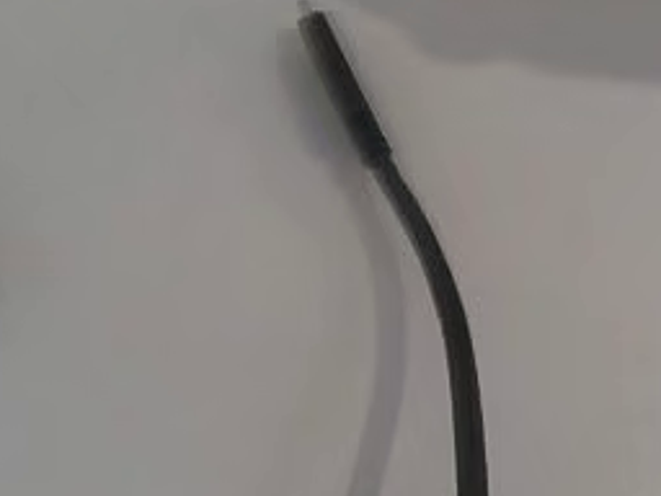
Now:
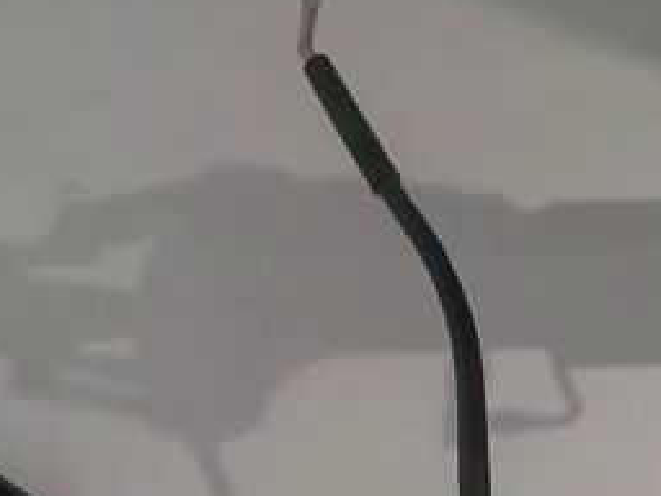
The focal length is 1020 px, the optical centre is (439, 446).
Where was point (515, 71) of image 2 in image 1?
out of view
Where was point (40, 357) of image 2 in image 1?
out of view
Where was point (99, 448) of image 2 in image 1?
[27, 173]
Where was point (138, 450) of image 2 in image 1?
[79, 183]
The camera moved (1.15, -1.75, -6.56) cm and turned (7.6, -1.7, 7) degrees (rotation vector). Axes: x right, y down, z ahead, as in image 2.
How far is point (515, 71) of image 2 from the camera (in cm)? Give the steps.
Match in image 1: out of view, so can't triangulate
Estimated depth ~ 36.0 cm
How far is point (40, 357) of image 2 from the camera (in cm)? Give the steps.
Match in image 1: out of view, so can't triangulate
Estimated depth ~ 28.9 cm
